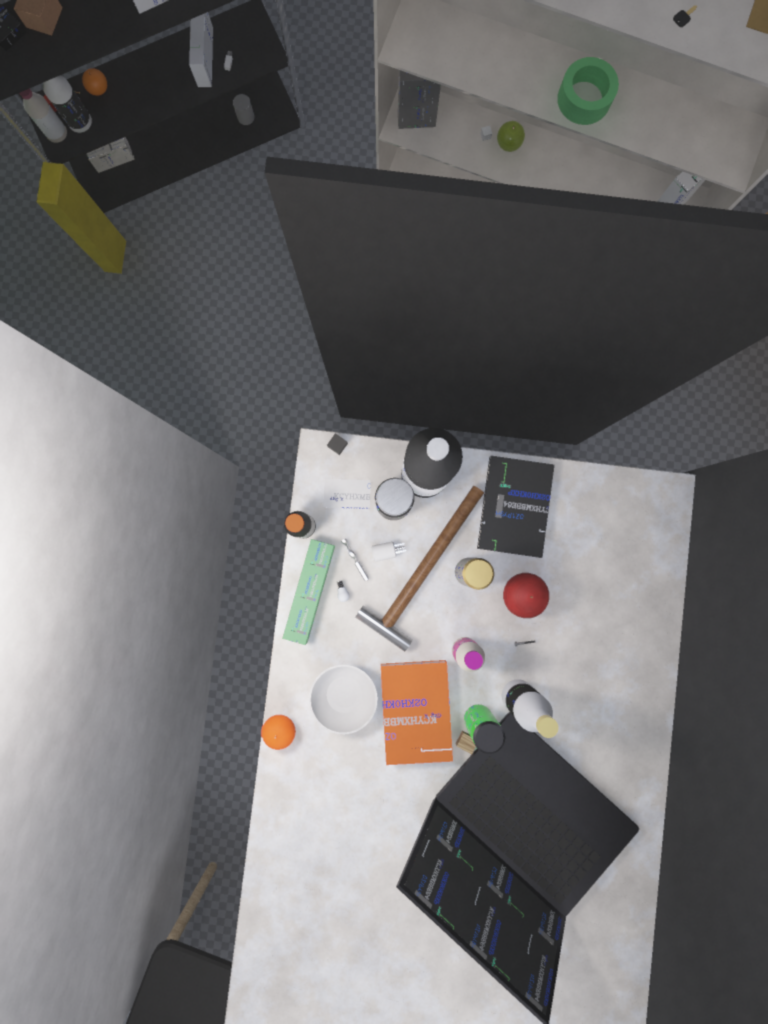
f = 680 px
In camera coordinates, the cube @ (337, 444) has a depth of 1.25 m.
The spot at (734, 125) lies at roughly 1.43 m from the camera.
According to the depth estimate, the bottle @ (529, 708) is 1.08 m from the camera.
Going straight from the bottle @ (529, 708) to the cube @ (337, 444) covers 0.56 m.
